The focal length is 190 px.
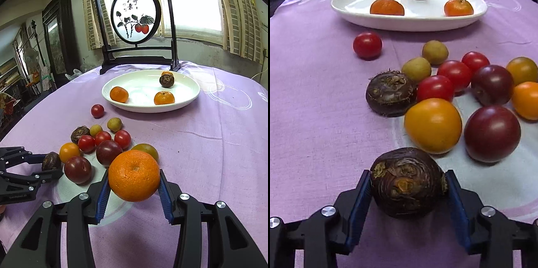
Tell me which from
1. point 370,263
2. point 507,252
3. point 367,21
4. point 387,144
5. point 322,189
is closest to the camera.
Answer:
point 507,252

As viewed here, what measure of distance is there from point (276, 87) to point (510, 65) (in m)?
0.250

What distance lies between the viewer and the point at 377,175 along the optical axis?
0.107 m

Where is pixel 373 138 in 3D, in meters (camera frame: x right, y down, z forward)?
(-0.023, 0.004, 0.144)

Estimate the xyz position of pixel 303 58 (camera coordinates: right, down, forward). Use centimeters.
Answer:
(-12.4, -9.2, 19.9)

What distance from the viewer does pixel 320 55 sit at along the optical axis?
202mm

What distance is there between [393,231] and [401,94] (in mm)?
98

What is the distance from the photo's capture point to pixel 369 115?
0.156 metres

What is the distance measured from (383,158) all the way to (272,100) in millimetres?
145

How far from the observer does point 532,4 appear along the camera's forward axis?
35.2cm

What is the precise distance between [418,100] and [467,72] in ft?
0.176

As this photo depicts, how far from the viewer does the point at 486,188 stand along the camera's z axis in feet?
0.396

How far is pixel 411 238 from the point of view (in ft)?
0.345

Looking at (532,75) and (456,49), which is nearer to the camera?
(532,75)

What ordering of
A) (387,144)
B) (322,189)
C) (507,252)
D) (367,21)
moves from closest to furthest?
(507,252) < (322,189) < (387,144) < (367,21)

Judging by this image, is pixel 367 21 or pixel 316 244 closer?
pixel 316 244

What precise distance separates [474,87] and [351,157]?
0.380ft

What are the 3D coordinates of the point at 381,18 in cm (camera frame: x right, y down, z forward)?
(-2.6, -12.8, 18.4)

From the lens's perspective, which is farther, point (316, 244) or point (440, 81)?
point (440, 81)

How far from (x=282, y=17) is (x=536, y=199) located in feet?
1.610

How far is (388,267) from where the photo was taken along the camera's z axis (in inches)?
3.74

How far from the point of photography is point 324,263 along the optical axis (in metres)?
0.050

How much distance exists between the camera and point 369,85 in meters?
0.154
